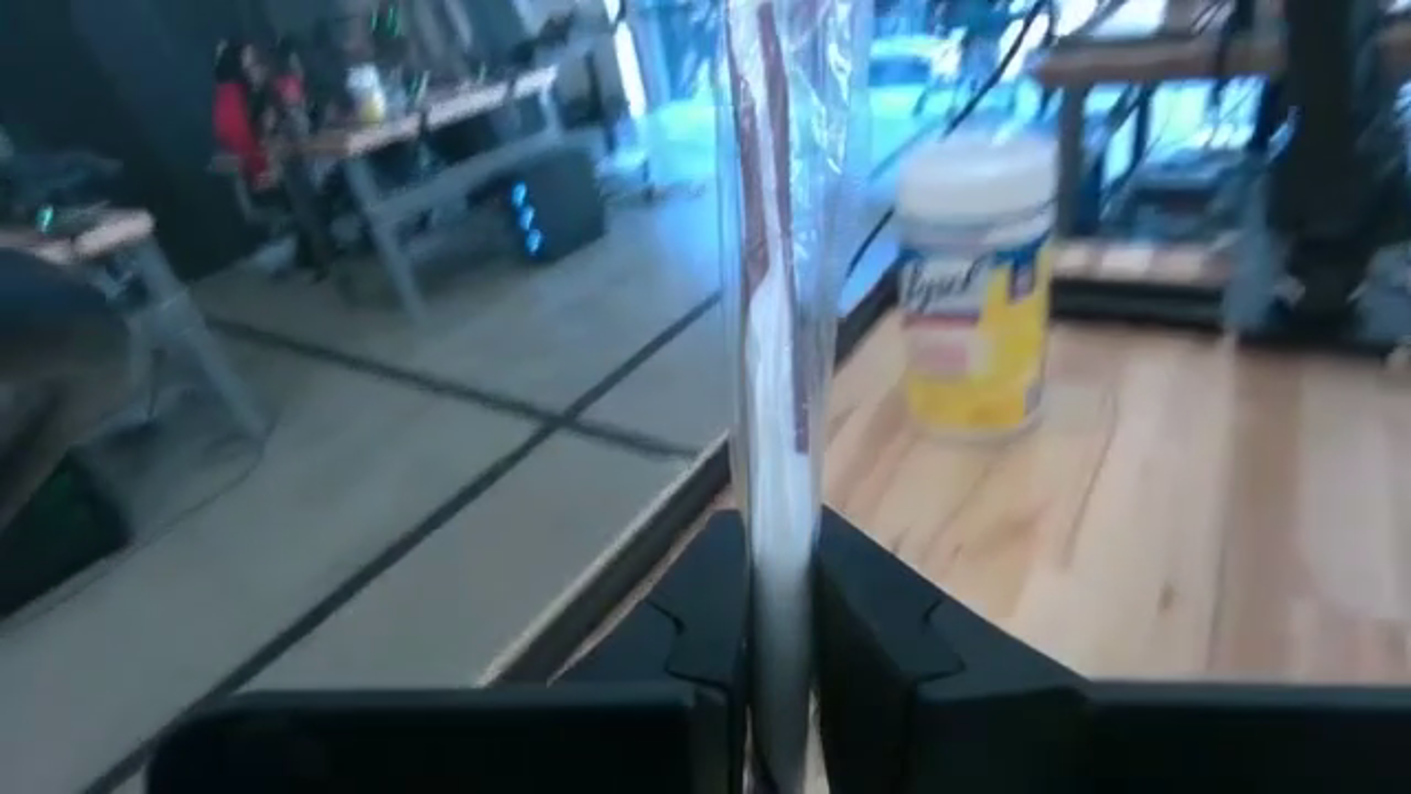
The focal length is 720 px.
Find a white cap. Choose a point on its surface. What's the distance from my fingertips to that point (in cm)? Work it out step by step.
Where the fingertips would meet: at (776, 528), depth ~ 11.0 cm
White cap: at (977, 175), depth ~ 45.3 cm
Ahead = object depth - fingertip depth = 45.3 - 11.0 = 34.3 cm
Right of the fingertips ~ 16.1 cm
Down from the fingertips ~ -16.5 cm
Total distance = sqrt(ahead**2 + right**2 + down**2) = sqrt(34.3**2 + 16.1**2 + (-16.5)**2) = 41.3 cm
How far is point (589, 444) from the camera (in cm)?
225.4
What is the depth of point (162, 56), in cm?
368.1
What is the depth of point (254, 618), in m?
1.852
